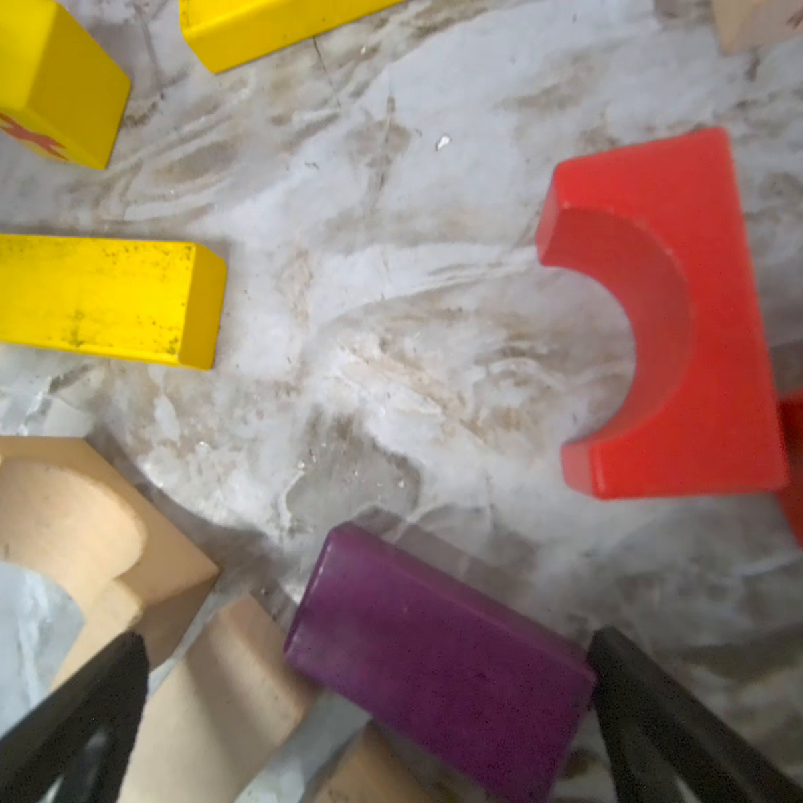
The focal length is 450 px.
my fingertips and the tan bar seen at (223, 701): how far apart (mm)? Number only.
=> 37
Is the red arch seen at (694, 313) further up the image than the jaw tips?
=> yes
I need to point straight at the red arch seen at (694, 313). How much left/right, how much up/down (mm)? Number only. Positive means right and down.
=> (53, -66)
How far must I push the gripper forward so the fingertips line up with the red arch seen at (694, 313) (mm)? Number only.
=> 10
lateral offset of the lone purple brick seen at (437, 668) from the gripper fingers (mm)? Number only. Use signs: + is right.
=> 13
